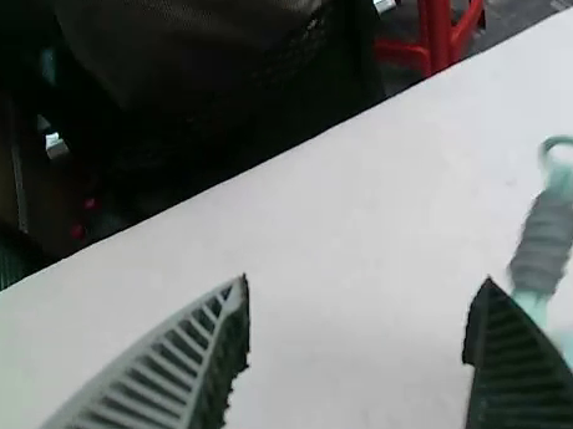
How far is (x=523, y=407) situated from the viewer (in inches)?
3.56

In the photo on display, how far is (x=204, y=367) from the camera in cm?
10.1

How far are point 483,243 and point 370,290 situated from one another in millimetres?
89

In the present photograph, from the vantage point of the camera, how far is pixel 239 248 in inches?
17.93

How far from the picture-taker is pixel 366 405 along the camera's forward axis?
365 millimetres

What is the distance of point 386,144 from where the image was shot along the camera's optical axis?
0.48 metres

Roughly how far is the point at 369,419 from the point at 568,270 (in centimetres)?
16.7

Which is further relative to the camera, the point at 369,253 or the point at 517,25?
the point at 517,25

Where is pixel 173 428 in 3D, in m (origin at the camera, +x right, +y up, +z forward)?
(-0.017, -0.033, 0.089)

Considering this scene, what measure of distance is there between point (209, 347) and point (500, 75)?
18.24 inches

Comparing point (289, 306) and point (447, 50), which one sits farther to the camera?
point (447, 50)

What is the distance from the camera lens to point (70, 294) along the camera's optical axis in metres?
0.47

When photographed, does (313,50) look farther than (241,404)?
Yes

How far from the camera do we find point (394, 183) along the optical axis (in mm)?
457

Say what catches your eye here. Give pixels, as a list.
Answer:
- mesh chair (183, 15)

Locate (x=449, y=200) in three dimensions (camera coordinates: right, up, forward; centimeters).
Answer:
(12.6, 1.1, 43.6)

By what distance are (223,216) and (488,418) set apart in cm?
39.8

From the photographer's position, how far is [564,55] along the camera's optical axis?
1.609 feet
